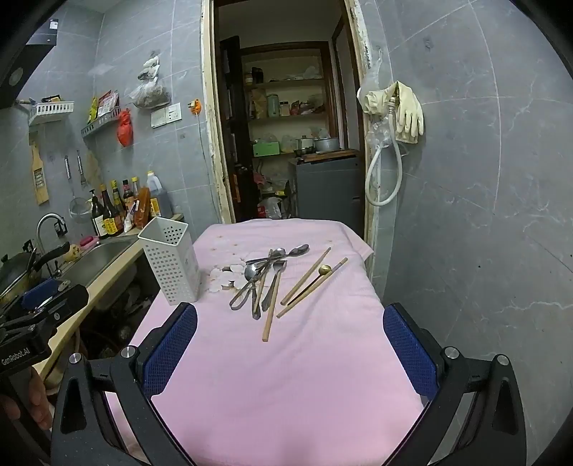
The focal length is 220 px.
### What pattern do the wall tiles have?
Grey marble-like with pale veins

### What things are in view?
Table, utensils, white perforated basket, sink, bottles, rubber gloves, hose, shelves, pots

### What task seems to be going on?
Utensils seem to be getting sorted from the table into a holder.

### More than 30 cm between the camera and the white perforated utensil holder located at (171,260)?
Yes.

